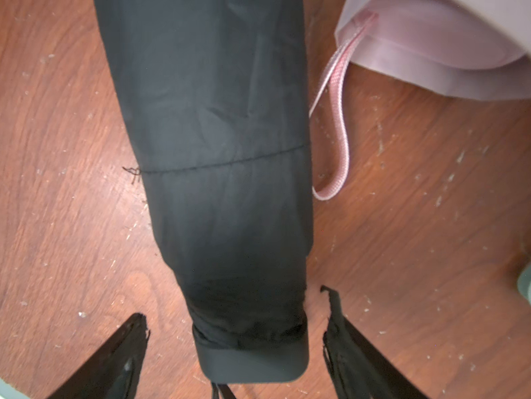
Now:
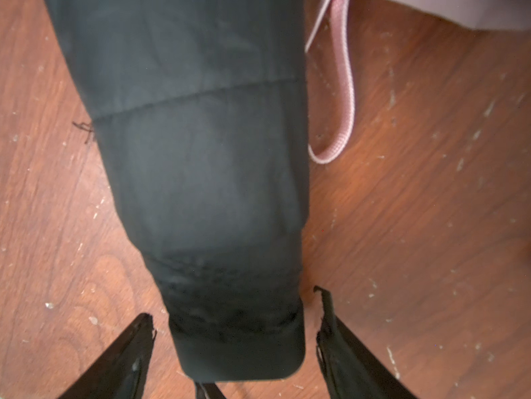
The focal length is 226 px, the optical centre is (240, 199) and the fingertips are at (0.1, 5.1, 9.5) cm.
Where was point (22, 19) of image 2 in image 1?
[78, 77]
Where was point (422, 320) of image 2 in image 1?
[411, 333]
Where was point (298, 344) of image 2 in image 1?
[303, 352]
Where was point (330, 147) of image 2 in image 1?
[329, 186]
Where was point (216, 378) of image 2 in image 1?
[231, 381]
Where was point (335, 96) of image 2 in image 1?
[333, 145]
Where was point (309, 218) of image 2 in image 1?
[313, 244]
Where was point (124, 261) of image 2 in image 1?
[151, 276]
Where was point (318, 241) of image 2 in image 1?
[320, 262]
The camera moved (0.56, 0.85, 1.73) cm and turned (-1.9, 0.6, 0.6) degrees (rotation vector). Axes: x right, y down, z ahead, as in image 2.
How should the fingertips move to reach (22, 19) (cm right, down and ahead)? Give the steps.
In image 1: (78, 77)
Lens distortion: small
Without the rotation = (78, 77) rotated by (1.9, -0.6, -0.6) degrees = (70, 68)
Disparity in y = 68 − 19 = 49 px
Pixels from centre = 68 − 199 = -131 px
Depth = (focal length × move down − pixels from centre × move ahead) / disparity = (226 × 0.85 − (-131) × 1.73) / 49 = (192.1 − (-226.63)) / 49 = 418.73 / 49 = 8.5 cm
Right of the camera ≈ -8.3 cm
Down from the camera ≈ -6.4 cm
From the fingertips = (right, down, depth) − fingertips = (-8.3, -6.4, 8.5) − (0.1, 5.1, 9.5) = (-8.4, -11.5, -1.0) cm
Is that point where the fingertips would close? no
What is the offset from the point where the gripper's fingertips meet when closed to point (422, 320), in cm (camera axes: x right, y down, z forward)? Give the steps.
In image 1: (411, 333)
Lens distortion: small
Without the rotation = (411, 333) rotated by (1.9, -0.6, -0.6) degrees = (406, 320)
Disparity in x = 406 − 422 = -16 px
Pixels from centre = 406 − 240 = 166 px
Depth = (focal length × move right − pixels from centre × move ahead) / disparity = (226 × 0.56 − 166 × 1.73) / (-16) = (126.56 − 287.18) / (-16) = -160.62 / (-16) = 10.0 cm
Right of the camera ≈ 8.1 cm
Down from the camera ≈ 5.0 cm
From the fingertips = (right, down, depth) − fingertips = (8.1, 5.0, 10.0) − (0.1, 5.1, 9.5) = (8.0, -0.1, 0.5) cm
Is that point where the fingertips would close? no
